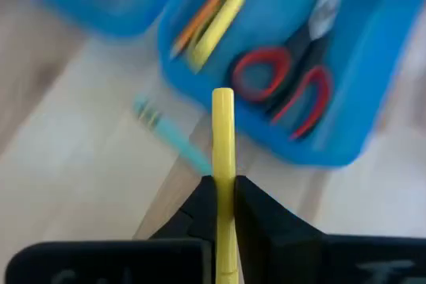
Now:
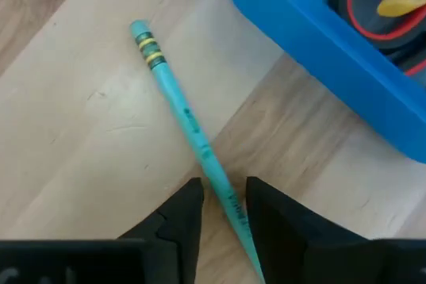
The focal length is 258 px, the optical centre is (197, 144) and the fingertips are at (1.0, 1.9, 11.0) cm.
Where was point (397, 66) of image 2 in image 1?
[267, 116]
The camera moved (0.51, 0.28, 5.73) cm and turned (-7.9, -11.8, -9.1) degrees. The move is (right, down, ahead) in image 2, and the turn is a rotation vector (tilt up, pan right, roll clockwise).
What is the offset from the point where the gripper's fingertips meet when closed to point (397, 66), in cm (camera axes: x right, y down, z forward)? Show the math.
Same point in image 1: (267, 116)
Lens distortion: small
Without the rotation = (267, 116) rotated by (7.9, 11.8, 9.1) degrees = (338, 93)
Disparity in x = 338 - 397 = -59 px
Pixels from centre = 338 - 197 = 141 px
Depth = (focal length * move right - pixels from centre * move ahead) / disparity = (258 * 0.51 - 141 * 5.73) / (-59) = (131.58 - 807.93) / (-59) = -676.35 / (-59) = 11.5 cm
Right of the camera ~ 9.1 cm
Down from the camera ~ -3.6 cm
From the fingertips = (right, down, depth) - fingertips = (9.1, -3.6, 11.5) - (1.0, 1.9, 11.0) = (8.1, -5.5, 0.5) cm
Between the fingers? no
